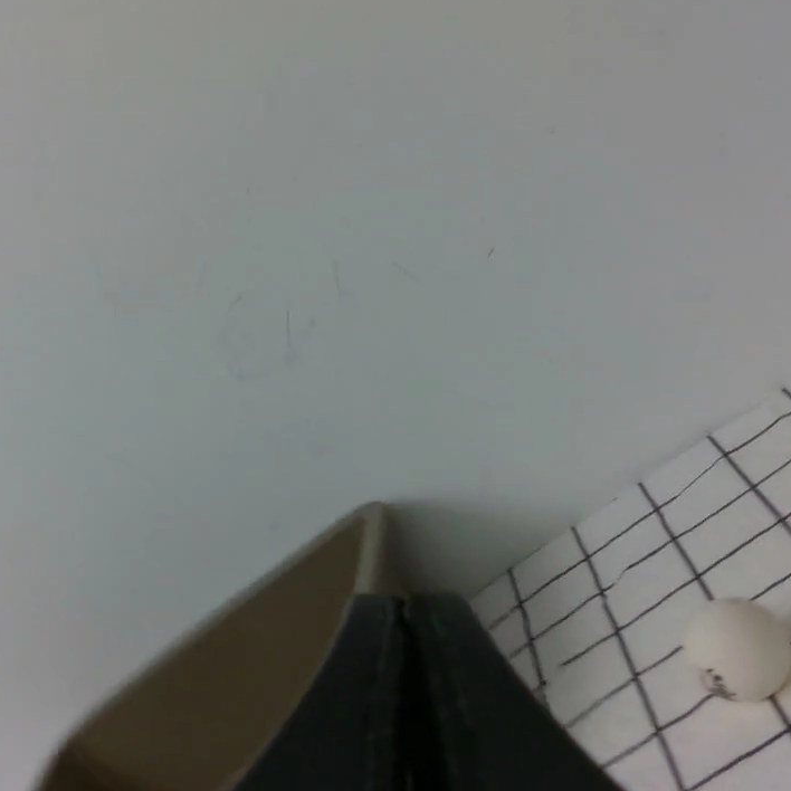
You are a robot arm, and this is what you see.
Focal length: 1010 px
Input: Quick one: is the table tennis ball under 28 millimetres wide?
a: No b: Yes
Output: a
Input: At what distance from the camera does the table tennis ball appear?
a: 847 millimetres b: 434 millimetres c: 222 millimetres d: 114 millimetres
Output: b
